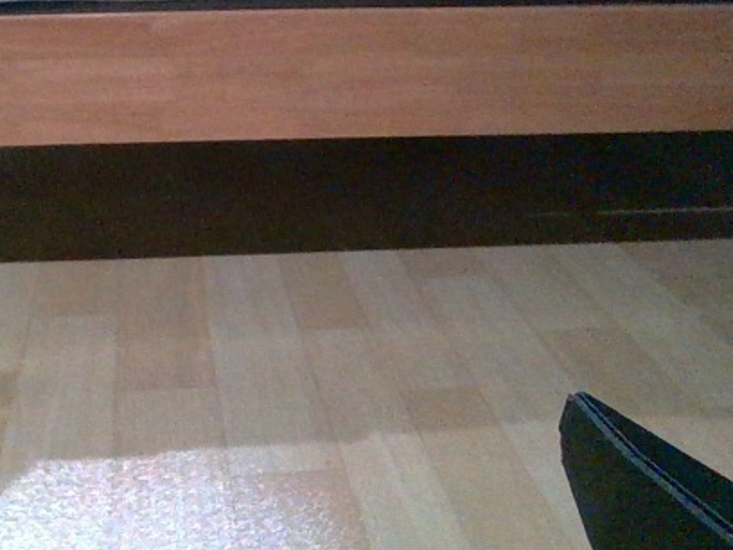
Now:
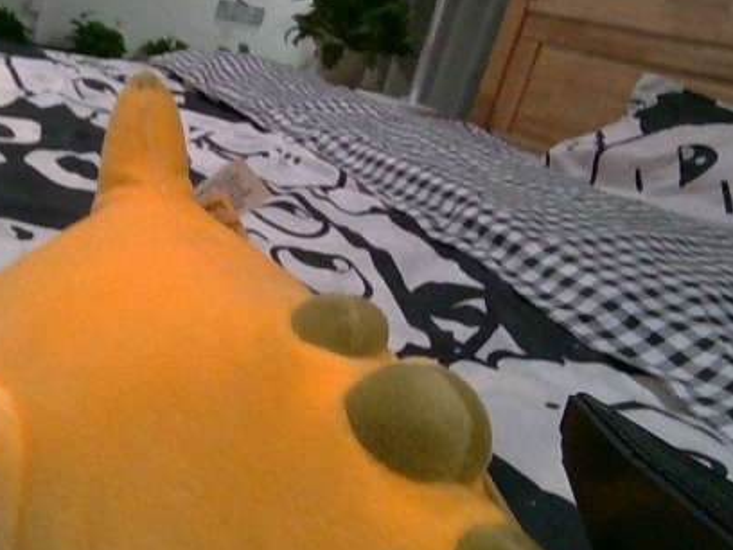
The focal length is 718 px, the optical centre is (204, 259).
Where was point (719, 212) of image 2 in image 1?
out of view
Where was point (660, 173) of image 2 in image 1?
out of view
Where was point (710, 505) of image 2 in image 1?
on the gripper
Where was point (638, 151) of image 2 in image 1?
out of view
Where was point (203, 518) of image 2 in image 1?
out of view
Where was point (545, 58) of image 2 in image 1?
out of view
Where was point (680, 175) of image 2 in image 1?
out of view
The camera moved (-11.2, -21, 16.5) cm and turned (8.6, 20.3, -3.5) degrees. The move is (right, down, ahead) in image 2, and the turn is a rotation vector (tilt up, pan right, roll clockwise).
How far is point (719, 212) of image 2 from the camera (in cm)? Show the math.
Match in image 1: out of view, so can't triangulate
Estimated depth ≈ 103.3 cm
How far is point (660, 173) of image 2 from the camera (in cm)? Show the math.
Match in image 1: out of view, so can't triangulate
Estimated depth ≈ 113.6 cm
